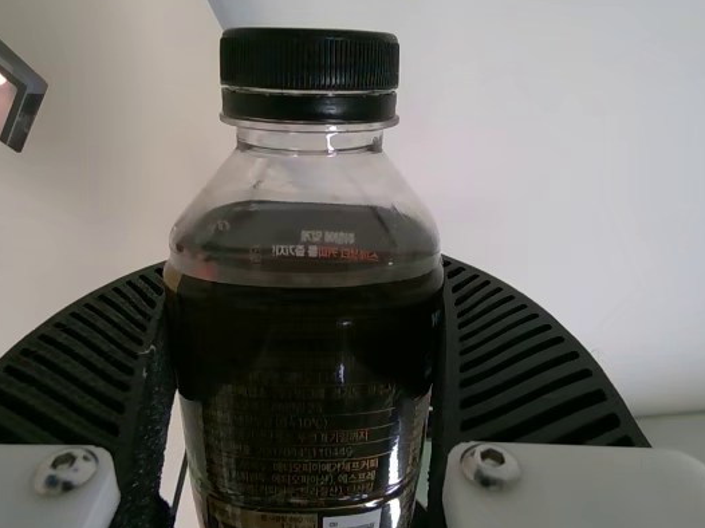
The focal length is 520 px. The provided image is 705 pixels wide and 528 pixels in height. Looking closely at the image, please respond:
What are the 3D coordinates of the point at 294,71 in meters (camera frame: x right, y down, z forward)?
(-0.011, -0.035, 0.095)

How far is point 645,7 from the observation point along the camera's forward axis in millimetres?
499

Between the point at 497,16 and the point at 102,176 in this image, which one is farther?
the point at 497,16

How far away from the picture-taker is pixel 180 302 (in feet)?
0.331

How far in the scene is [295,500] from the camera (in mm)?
105

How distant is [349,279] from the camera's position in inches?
3.77

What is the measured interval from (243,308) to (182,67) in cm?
45.6

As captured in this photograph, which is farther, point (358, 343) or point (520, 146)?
point (520, 146)

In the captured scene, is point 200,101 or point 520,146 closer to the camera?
point 200,101

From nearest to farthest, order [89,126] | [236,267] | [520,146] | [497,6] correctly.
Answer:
[236,267]
[89,126]
[497,6]
[520,146]

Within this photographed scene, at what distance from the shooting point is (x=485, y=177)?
2.466 ft

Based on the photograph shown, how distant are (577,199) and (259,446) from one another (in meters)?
0.770

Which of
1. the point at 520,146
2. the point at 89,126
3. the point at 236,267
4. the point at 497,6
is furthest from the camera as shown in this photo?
the point at 520,146

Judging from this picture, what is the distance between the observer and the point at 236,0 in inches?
21.34

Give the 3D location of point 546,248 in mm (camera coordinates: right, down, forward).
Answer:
(329, -27, 898)

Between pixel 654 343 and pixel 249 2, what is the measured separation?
3.775ft

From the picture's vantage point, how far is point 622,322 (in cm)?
113.4

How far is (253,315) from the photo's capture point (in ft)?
0.309

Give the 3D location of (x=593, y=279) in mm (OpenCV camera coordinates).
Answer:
(445, 28, 980)

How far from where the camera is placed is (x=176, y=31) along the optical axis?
0.465 metres

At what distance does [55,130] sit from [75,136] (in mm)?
19

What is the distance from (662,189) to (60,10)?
2.459 ft

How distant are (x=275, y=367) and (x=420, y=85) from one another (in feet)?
1.891
